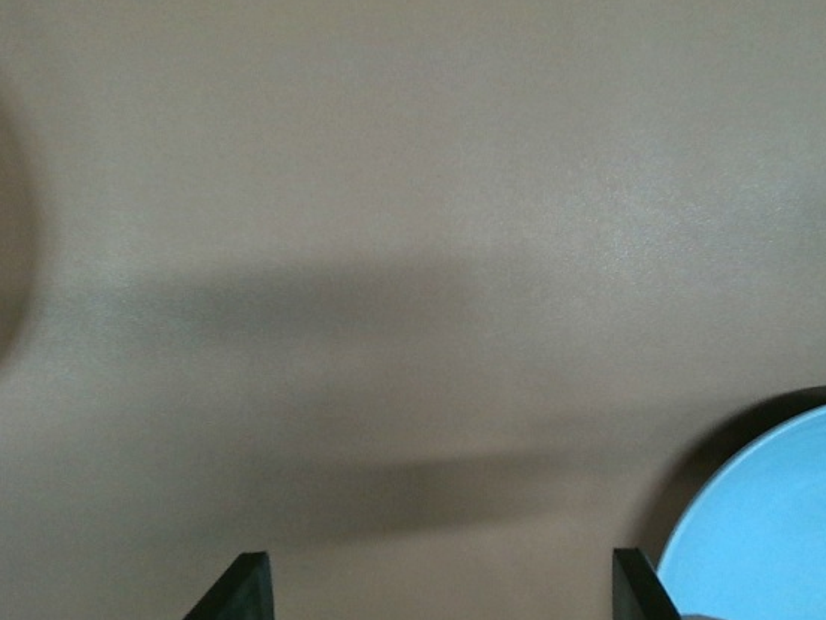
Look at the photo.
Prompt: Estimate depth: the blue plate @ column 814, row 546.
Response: Approx. 251 mm

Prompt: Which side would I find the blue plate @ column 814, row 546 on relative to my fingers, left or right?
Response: Right

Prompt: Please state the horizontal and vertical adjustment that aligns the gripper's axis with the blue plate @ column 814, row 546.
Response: Right by 158 mm, down by 37 mm

